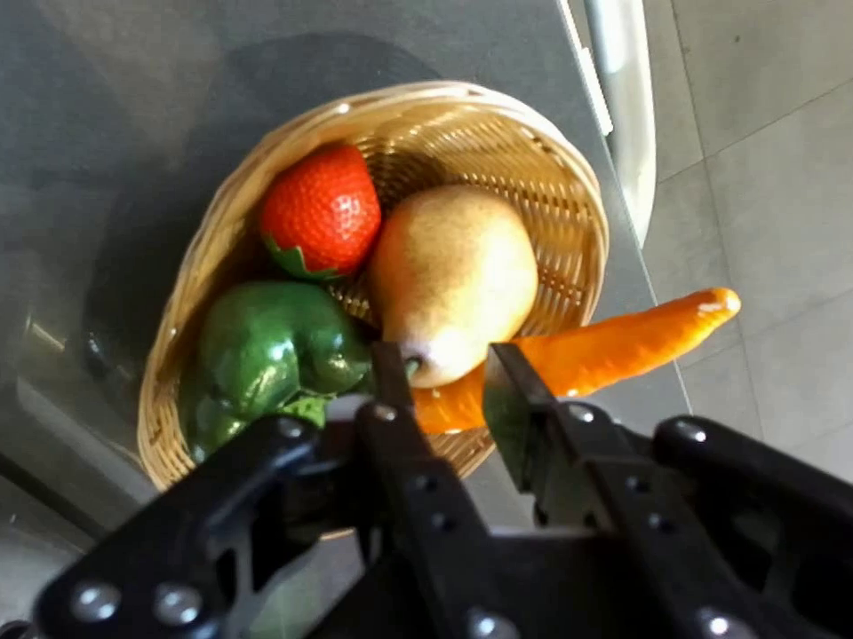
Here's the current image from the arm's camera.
Operator: Can you estimate how wide the strawberry located at column 322, row 213 actually is?
[A] 28 millimeters [B] 42 millimeters [C] 19 millimeters [D] 13 millimeters
Robot: B
Operator: what depth is the pear located at column 460, row 267 at
[A] 124 millimeters [B] 209 millimeters [C] 595 millimeters [D] 353 millimeters
Robot: B
Operator: Which is closest to the camera between the wicker basket located at column 559, row 213 and the long orange vegetable located at column 625, row 341?
[A] the wicker basket [B] the long orange vegetable
Robot: B
Operator: Find the real distance, not the image one, between the pear located at column 460, row 267 and the green pepper located at column 278, row 350.
[A] 105 millimeters [B] 39 millimeters [C] 24 millimeters [D] 64 millimeters
Robot: D
